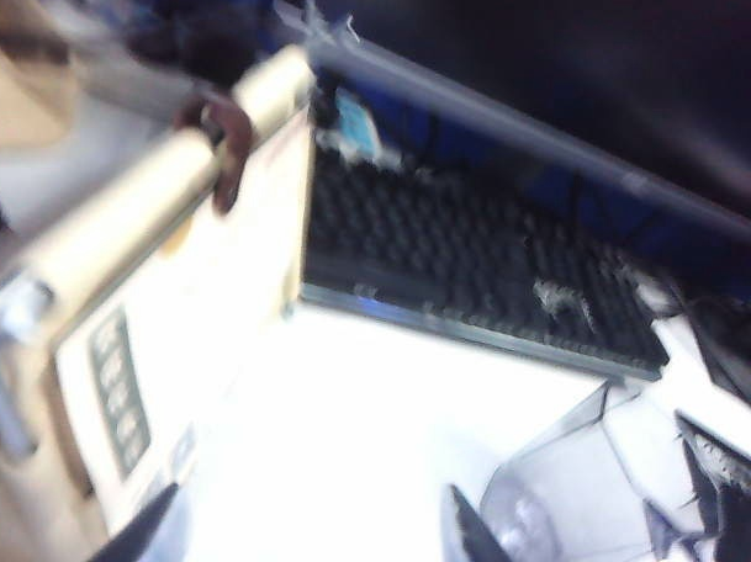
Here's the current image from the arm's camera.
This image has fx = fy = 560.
Suppose a robot drags the calendar at [196, 303] a little to the right. Relative to the image, is that toward the centre or away from the centre?

toward the centre

Which direction word would guide someone correctly about where the calendar at [196, 303] is relative to the plastic cup at [578, 493], right or left?

left

Once the picture is rotated 180 degrees, which would have the larger top-origin y pixel value, the plastic cup at [578, 493] or the calendar at [196, 303]?

the calendar

